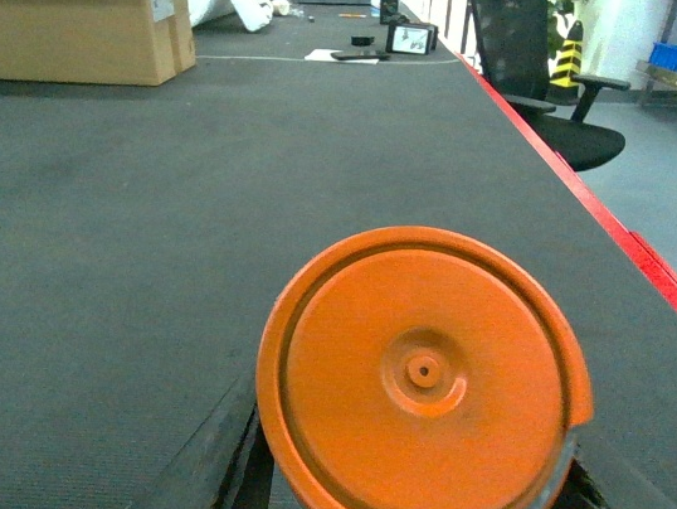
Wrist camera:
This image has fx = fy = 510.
Prompt: closest to cam between the spot at (139, 32) and the spot at (398, 504)?
Response: the spot at (398, 504)

Prompt: At what distance from the camera does the orange cap located at (419, 382) appear? Use centimetres.
Response: around 7.0 cm

Prompt: So how far away from us is the spot at (72, 102) in this picture? Use centimetres.
Response: around 102.5 cm

